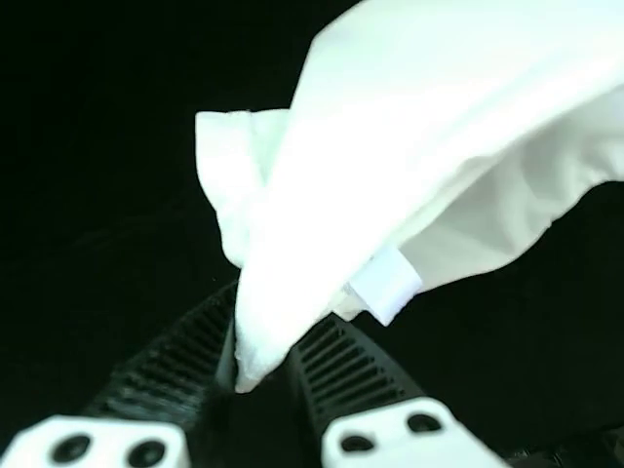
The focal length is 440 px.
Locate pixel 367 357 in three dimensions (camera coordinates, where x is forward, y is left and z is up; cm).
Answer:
(9.6, -1.4, -2.8)

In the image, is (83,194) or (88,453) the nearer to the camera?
(88,453)

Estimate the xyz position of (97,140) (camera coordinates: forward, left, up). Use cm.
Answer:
(23.6, 10.8, 4.6)

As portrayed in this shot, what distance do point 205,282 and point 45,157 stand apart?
0.358 ft

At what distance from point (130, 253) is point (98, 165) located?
52 mm

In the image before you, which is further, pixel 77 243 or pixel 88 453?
pixel 77 243

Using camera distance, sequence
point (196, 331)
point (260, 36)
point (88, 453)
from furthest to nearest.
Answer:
point (260, 36)
point (196, 331)
point (88, 453)

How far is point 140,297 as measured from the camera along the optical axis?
26.2 cm

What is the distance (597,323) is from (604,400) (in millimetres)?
56

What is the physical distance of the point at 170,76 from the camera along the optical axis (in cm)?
22.4

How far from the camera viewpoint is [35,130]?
0.775 feet

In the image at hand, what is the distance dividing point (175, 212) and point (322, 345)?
166 mm

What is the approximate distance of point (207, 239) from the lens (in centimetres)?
25.0

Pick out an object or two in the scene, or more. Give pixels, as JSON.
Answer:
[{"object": "small sewn-in label", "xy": [385, 287]}]

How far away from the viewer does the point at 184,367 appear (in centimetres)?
9.3

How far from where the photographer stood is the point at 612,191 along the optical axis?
24.6cm

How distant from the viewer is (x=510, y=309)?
0.27 metres

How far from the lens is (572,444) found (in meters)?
0.29
